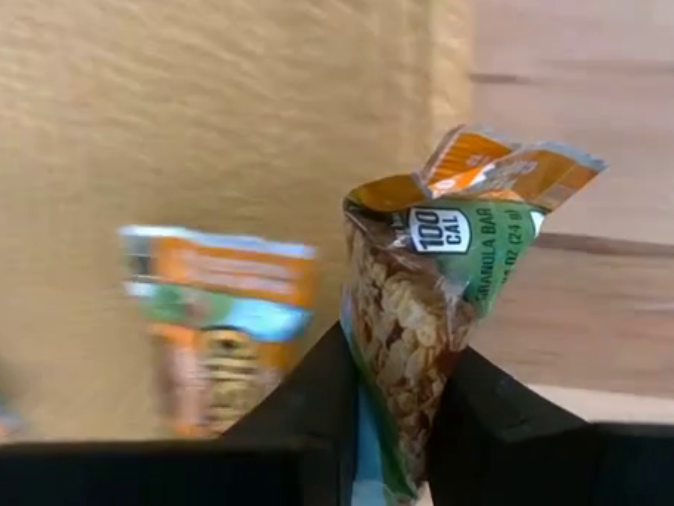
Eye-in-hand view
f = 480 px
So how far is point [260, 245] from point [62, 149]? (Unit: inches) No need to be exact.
2 in
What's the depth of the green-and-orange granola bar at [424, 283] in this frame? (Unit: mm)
73 mm
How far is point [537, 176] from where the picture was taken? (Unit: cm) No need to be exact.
8 cm
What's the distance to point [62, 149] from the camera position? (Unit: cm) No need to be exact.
11 cm
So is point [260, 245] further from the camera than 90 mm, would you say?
Yes
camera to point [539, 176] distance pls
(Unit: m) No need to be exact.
0.08 m
